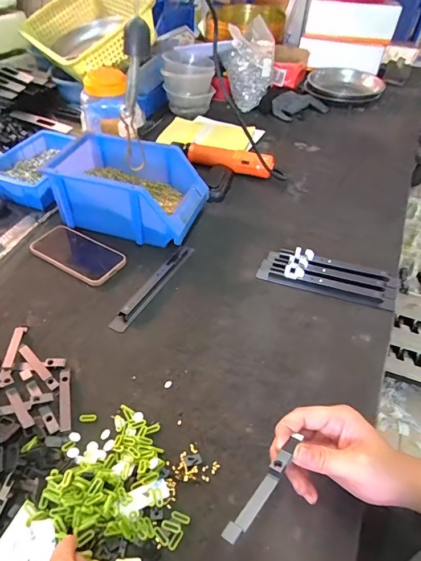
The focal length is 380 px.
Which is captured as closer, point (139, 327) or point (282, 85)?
point (139, 327)

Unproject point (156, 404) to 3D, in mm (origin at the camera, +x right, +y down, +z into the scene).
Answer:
(-66, 151, 453)

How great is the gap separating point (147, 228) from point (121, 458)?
364mm

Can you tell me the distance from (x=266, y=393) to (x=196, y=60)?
89.1 centimetres

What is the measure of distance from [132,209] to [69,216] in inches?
5.23

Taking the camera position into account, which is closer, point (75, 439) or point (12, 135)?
point (75, 439)

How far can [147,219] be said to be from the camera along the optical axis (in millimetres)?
619

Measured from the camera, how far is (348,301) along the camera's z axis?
0.58 meters

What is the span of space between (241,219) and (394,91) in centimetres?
78.6

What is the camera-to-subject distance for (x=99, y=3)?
3.495 ft

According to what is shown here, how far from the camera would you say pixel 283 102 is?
1.03 meters

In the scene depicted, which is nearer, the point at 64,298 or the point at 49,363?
the point at 49,363

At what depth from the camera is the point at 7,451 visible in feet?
1.28

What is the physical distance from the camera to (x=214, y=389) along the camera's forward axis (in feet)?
1.53

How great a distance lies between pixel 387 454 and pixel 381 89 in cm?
109.3

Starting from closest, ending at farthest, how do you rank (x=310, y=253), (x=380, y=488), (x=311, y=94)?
(x=380, y=488) → (x=310, y=253) → (x=311, y=94)

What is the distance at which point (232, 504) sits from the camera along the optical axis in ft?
1.23

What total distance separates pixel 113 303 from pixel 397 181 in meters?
0.66

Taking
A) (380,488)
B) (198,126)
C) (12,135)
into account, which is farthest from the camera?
(198,126)

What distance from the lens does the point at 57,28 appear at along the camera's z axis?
1.05m

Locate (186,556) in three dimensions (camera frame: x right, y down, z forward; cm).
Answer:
(-2.3, 26.2, 34.2)

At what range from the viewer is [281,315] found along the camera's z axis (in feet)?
1.83

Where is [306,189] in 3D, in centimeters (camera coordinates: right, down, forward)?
(19.4, -18.2, 80.0)
